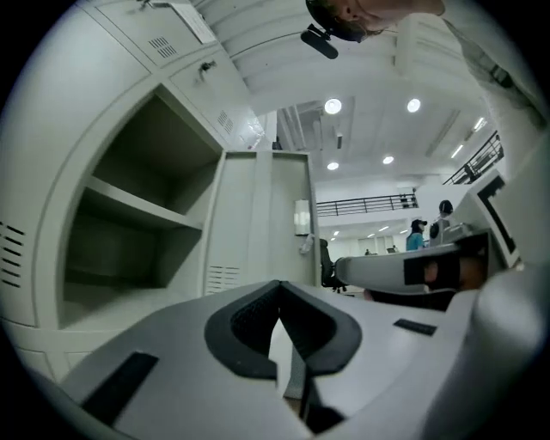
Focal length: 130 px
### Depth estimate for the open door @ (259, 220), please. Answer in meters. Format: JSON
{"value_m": 0.293}

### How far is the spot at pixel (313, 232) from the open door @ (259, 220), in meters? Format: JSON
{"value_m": 0.127}

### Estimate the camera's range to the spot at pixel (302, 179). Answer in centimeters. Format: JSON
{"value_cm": 34.0}

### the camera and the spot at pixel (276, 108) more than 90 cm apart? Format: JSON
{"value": true}

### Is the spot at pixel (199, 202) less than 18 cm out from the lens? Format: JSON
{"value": false}

